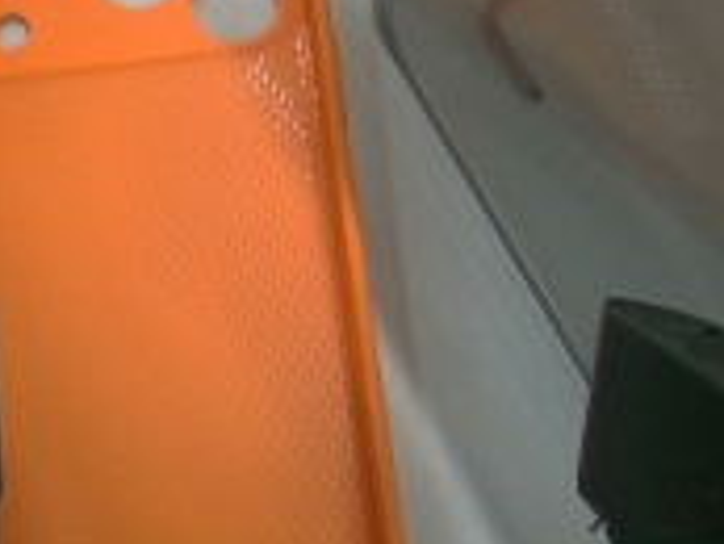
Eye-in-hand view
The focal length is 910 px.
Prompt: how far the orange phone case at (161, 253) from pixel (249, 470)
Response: Around 4.2 cm

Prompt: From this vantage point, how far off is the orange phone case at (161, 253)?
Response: Around 16.0 cm

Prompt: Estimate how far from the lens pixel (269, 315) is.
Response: Around 15.9 cm

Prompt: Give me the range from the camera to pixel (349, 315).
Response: Around 15.9 cm

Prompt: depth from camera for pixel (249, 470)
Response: Around 15.2 cm

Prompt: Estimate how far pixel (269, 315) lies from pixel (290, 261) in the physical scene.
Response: Around 1.1 cm

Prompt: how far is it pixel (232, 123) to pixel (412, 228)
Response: Around 3.8 cm

